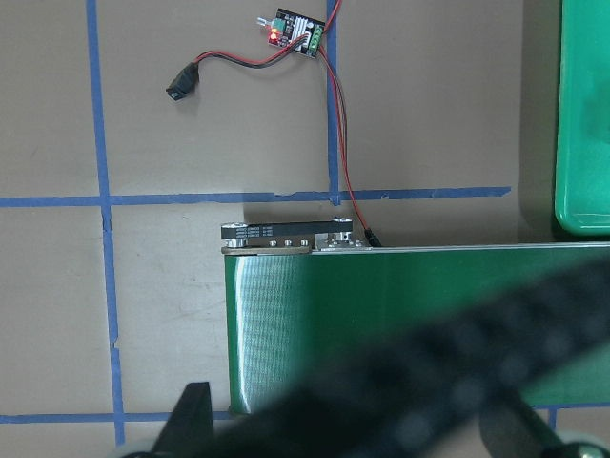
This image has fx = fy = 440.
I'd like the distance from the camera to point (99, 172). Reply in plain English. -> Looking through the camera, point (99, 172) is about 18.1 inches away.
What's the length of the vector from point (258, 77) to point (99, 172)? Reply in plain English. -> Point (258, 77) and point (99, 172) sit about 7.6 inches from each other.
What distance separates point (10, 399) from point (132, 404)? Reply in plain English. -> Between point (10, 399) and point (132, 404), the distance is 5.3 inches.
Would you say point (248, 353) is behind point (10, 399), depth-wise, from the camera's view? -> No.
Give me the range from the camera to point (132, 404). Reply in plain English. -> The scene depth at point (132, 404) is 19.2 inches.
